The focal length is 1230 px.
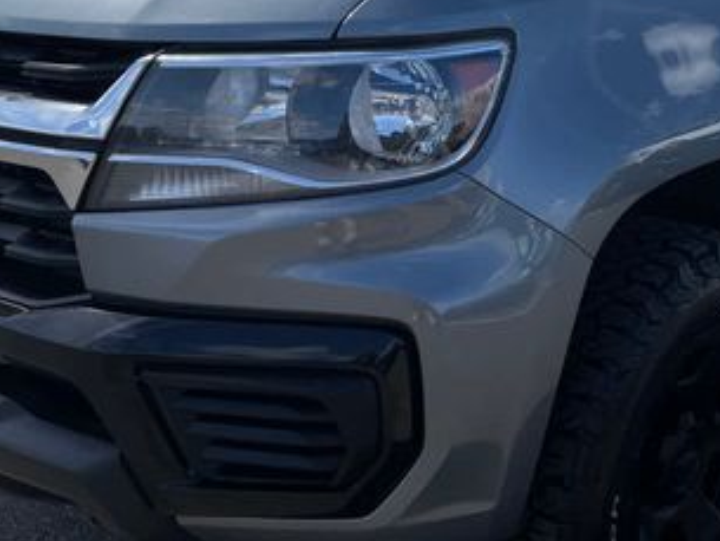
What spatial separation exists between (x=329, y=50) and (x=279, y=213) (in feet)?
0.78

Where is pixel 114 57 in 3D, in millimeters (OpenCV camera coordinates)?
(-353, -308, 1803)

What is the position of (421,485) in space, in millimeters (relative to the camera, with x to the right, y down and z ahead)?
(90, 309, 1807)

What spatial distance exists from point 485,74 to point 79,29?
591 mm

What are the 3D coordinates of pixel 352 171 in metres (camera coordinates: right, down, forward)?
(-0.01, -0.14, 1.72)

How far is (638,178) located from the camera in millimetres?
1900

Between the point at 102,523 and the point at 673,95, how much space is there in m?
1.11

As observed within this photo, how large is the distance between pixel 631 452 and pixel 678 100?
0.58 meters

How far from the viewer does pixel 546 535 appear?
1969 mm

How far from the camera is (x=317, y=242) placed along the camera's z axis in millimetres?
1696

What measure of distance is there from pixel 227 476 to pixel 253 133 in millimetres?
490

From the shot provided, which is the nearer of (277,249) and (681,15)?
(277,249)

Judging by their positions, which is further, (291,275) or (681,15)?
(681,15)

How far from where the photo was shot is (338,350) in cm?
170

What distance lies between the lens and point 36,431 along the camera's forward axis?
6.29 feet

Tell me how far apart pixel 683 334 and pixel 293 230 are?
0.73 meters

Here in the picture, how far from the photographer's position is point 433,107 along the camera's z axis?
67.9 inches

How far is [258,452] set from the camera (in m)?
1.79

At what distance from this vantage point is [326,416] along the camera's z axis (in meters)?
1.74

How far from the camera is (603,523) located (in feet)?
6.51
